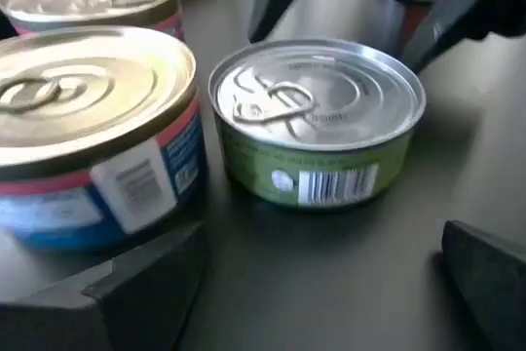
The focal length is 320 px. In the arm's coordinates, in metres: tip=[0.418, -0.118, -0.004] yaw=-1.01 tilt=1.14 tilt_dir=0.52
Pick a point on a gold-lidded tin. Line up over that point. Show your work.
Gold-lidded tin: pixel (36, 16)
Where the gripper would land: (325, 241)
Error right in the image ≈ -0.132 m
Error up in the image ≈ 0.087 m
Image right, in the arm's axes = (cos(yaw), sin(yaw)) = (cos(-1.01), sin(-1.01)) = (0.532, -0.847)
Image up, in the arm's axes = (-sin(yaw), cos(yaw)) = (0.847, 0.532)
Move = error right · image right + error up · image up = -0.132 · (0.532, -0.847) + 0.087 · (0.847, 0.532) = (0.003, 0.158) m
Goal = tip + move = (0.418, -0.118) + (0.003, 0.158) = (0.421, 0.040) m
Distance to move = √(0.003² + 0.158²) = 0.158 m
Lined up before moving (within 0.02 m)? 0.158 ≥ 0.02, so no
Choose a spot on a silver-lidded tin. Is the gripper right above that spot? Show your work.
Silver-lidded tin: pixel (318, 100)
Where the gripper would land: (325, 241)
Error right in the image ≈ -0.005 m
Error up in the image ≈ 0.039 m
Image right, in the arm's axes = (cos(yaw), sin(yaw)) = (cos(-1.01), sin(-1.01)) = (0.532, -0.847)
Image up, in the arm's axes = (-sin(yaw), cos(yaw)) = (0.847, 0.532)
Move = error right · image right + error up · image up = -0.005 · (0.532, -0.847) + 0.039 · (0.847, 0.532) = (0.030, 0.025) m
Goal = tip + move = (0.418, -0.118) + (0.030, 0.025) = (0.448, -0.093) m
Distance to move = √(0.030² + 0.025²) = 0.039 m
Lined up (within 0.02 m)? 0.039 ≥ 0.02, so no
